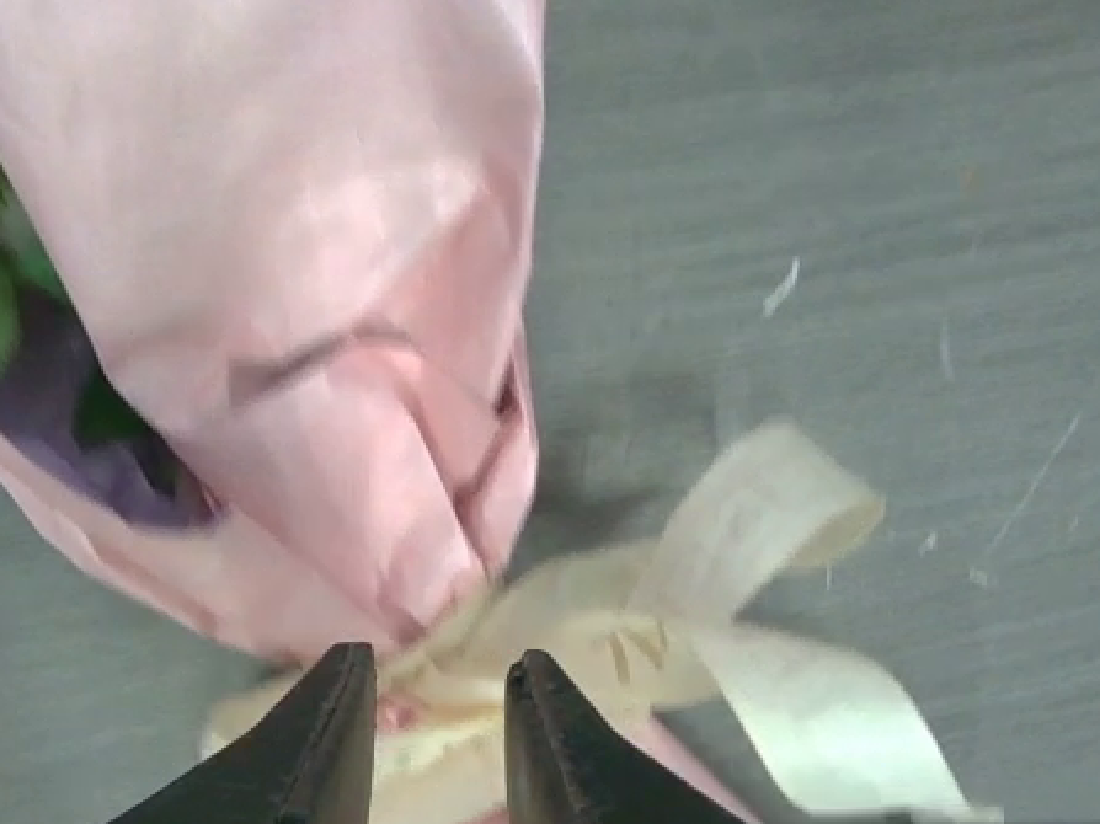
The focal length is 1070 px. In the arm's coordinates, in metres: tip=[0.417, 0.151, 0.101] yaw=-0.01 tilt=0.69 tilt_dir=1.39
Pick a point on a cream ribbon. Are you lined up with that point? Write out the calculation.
Cream ribbon: at (631, 606)
Where the gripper would land if lowered straight down: (408, 612)
Gap right in the picture ≈ 0.039 m
Gap up in the picture ≈ -0.001 m
Picture right, in the arm's axes = (cos(yaw), sin(yaw)) = (cos(-0.01), sin(-0.01)) = (1.000, -0.010)
Picture up, in the arm's axes = (-sin(yaw), cos(yaw)) = (0.010, 1.000)
Move = gap right × picture right + gap up × picture up = 0.039 × (1.000, -0.010) + (-0.001) × (0.010, 1.000) = (0.039, -0.001) m
New position = tip + move = (0.417, 0.151) + (0.039, -0.001) = (0.456, 0.150) m
Length of the move = √(0.039² + (-0.001)²) = 0.039 m
Lined up (within 0.02 m)? 0.039 ≥ 0.02, so no
